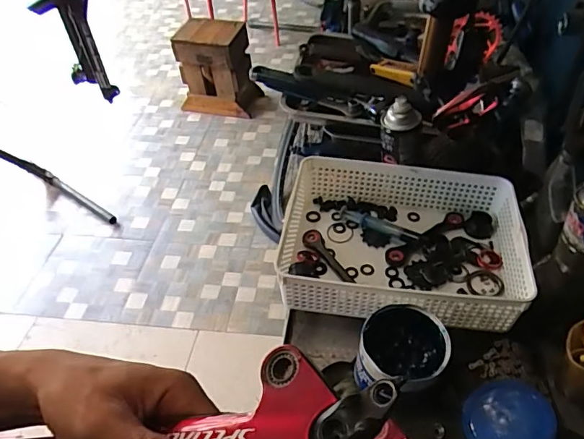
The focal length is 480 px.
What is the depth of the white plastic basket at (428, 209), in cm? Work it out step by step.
Endpoints: (277, 246), (534, 274)
Physical size ≈ 37.5 cm
Apparent size = √((534 - 277)² + (274 - 246)²) = 259 px
Distance = focal length × physical size / apparent size = 480 × 37.5 / 259 = 69.5 cm
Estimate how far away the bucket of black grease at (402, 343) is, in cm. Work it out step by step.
Endpoints: (358, 348), (451, 348)
Physical size ≈ 11.6 cm
Apparent size = 451 - 358 = 93 px
Distance = focal length × physical size / apparent size = 480 × 11.6 / 93 = 59.9 cm
